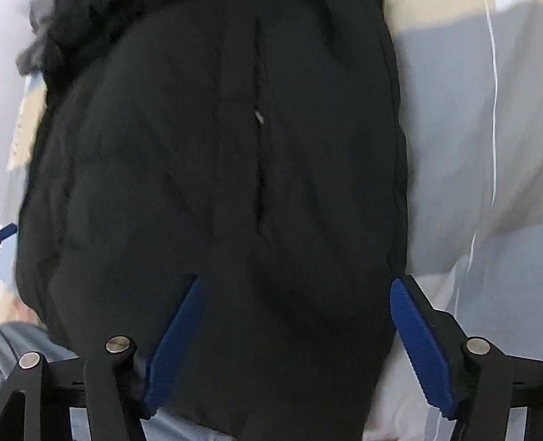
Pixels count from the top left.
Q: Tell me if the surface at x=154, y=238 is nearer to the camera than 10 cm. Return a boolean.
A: false
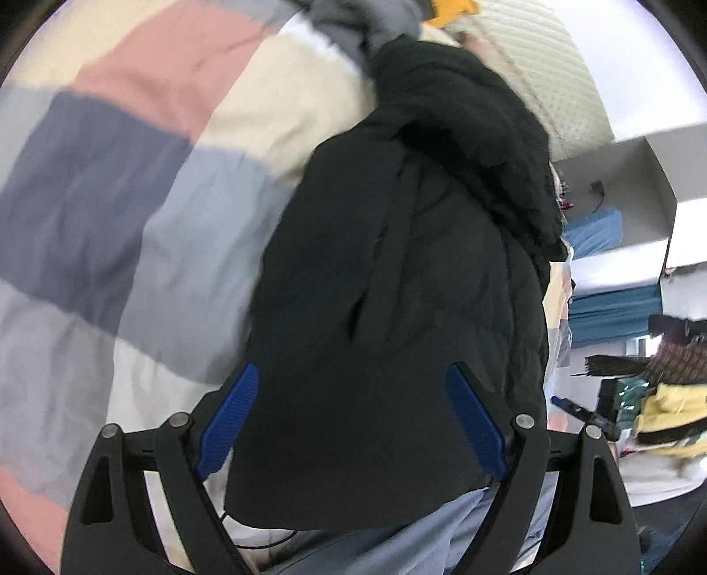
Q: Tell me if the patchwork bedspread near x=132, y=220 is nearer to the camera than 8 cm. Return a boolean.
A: false
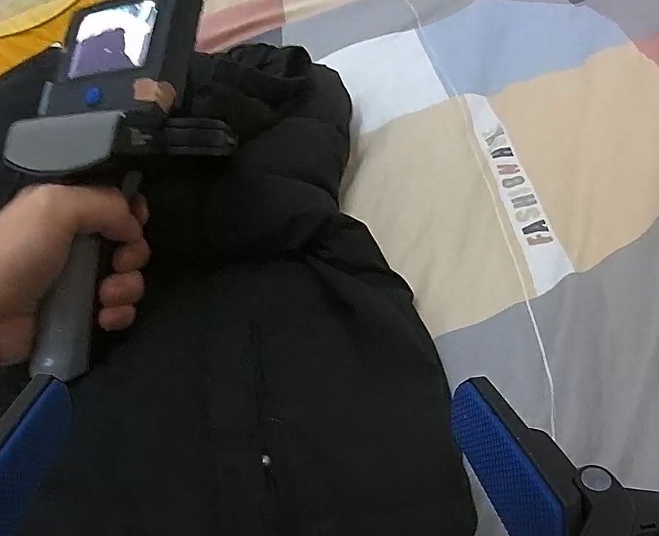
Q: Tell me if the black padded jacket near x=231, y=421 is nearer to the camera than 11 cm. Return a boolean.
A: false
